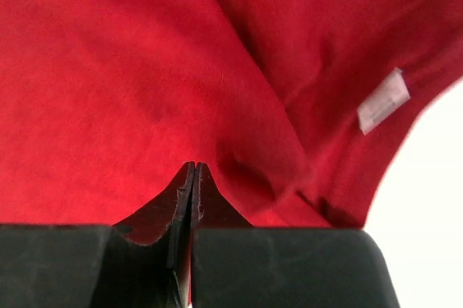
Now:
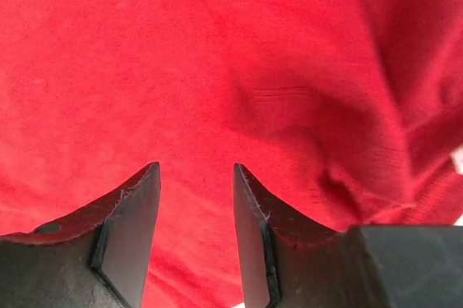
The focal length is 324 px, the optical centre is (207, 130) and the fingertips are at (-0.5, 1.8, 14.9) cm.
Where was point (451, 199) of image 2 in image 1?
[370, 158]
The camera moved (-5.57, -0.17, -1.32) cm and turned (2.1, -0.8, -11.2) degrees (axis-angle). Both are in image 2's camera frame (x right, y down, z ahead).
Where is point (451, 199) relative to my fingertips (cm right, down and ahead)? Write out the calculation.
Match in image 1: (370, 158)
Lens distortion: small
With the camera's turn undone = (370, 158) rotated by (-2.1, 0.8, 11.2) degrees = (367, 202)
Disparity in x = 367 − 451 = -84 px
Pixels from centre = 367 − 207 = 160 px
Depth = (focal length × move right − pixels from centre × move ahead) ÷ disparity = (324 × (-5.57) − 160 × (-1.32)) ÷ (-84) = (-1804.68 − (-211.2)) ÷ (-84) = -1593.48 ÷ (-84) = 19.0 cm
Right of the camera ≈ 14.5 cm
Down from the camera ≈ 4.1 cm
Offset = (right, down, depth) − fingertips = (14.5, 4.1, 19.0) − (-0.5, 1.8, 14.9) = (15.0, 2.3, 4.1) cm
If I closed now, would that point be between the fingertips? no
